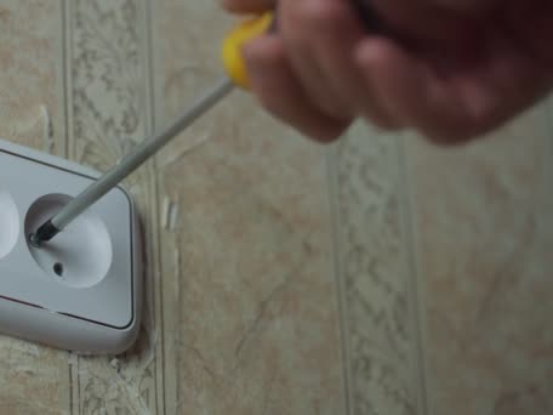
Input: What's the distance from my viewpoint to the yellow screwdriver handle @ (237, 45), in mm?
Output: 526 mm
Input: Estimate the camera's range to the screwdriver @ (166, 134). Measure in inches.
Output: 22.5 in
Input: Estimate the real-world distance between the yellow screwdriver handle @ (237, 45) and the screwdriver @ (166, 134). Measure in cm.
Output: 5.9 cm
